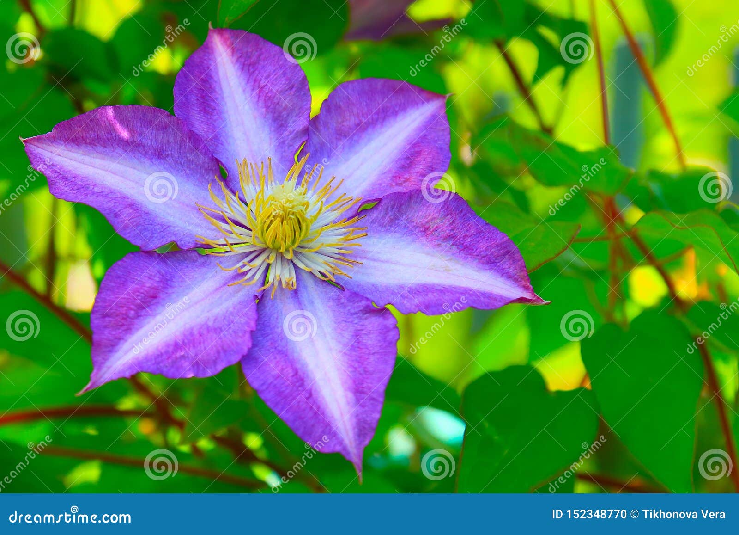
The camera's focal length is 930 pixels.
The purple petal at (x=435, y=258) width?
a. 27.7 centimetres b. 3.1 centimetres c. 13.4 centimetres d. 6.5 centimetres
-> b
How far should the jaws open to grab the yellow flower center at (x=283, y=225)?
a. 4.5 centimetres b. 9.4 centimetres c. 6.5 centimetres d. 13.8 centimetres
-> a
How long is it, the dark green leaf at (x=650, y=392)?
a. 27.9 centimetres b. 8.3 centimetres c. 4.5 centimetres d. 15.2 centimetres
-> c
